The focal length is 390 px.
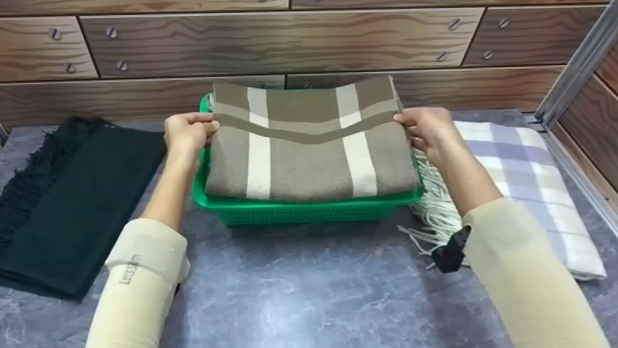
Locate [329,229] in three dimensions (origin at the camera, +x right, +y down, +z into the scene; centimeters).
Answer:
(3.4, 9.4, 65.5)

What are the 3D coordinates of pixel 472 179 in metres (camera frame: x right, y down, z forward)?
(0.188, 0.007, 0.469)

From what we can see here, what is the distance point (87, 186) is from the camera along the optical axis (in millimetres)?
642

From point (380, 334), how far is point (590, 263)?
13.23 inches

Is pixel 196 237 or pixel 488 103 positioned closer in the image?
pixel 196 237

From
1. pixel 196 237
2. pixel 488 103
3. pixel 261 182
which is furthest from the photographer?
pixel 488 103

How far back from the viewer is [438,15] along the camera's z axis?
0.718 metres

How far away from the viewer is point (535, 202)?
0.695m

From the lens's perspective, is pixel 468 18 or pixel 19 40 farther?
pixel 468 18

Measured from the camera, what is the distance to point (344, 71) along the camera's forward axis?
0.780 metres

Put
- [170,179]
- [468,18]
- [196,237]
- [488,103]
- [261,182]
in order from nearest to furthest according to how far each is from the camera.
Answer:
[170,179], [261,182], [196,237], [468,18], [488,103]

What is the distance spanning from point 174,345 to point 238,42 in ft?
1.686

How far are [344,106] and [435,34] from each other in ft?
0.859

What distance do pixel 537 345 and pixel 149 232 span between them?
379 millimetres

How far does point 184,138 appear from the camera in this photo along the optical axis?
1.531ft

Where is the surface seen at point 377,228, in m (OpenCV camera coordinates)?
(0.114, 0.092, 0.666)

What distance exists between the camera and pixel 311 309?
56.4 centimetres

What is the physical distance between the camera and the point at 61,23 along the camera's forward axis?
612mm

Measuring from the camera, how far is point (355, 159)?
1.834ft

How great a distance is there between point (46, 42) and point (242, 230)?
0.469 metres

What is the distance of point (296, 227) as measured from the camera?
655 millimetres

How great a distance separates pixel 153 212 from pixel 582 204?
29.54 inches

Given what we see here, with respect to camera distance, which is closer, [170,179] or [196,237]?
[170,179]
